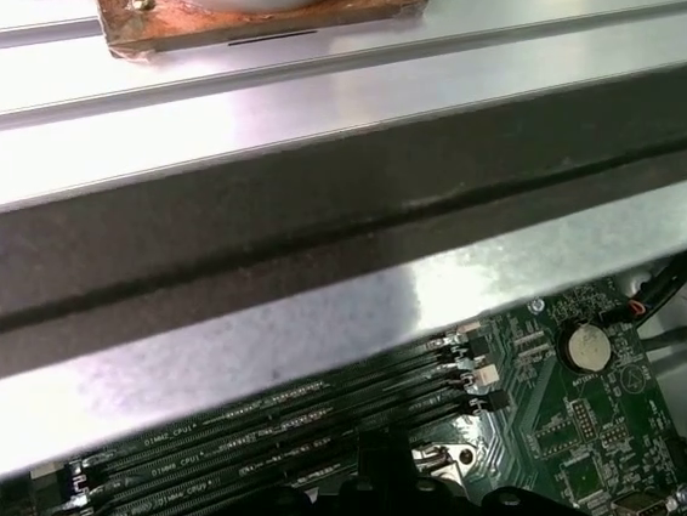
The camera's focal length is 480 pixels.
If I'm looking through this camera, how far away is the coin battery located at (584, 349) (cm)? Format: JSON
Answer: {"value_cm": 19.7}
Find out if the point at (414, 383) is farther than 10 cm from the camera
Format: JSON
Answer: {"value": true}
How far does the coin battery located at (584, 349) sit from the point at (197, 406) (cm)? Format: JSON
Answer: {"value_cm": 19.8}
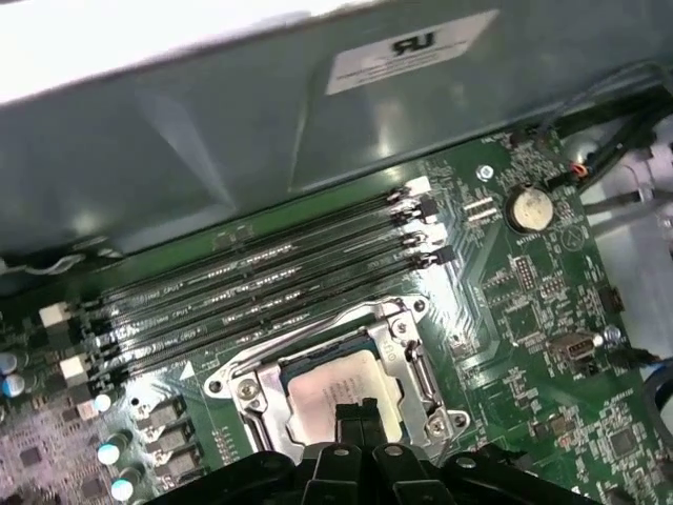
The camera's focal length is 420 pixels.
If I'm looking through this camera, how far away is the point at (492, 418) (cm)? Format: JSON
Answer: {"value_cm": 19.1}
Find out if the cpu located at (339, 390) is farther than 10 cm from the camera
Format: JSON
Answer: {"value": true}
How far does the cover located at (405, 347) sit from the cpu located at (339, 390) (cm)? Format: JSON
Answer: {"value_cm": 3.4}
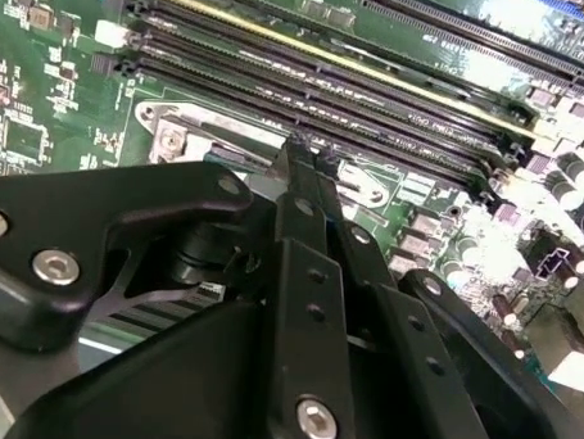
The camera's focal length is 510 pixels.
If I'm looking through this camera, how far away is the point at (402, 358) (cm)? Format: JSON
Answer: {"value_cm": 8.4}
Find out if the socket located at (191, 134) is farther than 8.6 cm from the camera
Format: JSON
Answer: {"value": true}
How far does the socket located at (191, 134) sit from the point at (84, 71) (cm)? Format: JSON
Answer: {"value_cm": 4.6}
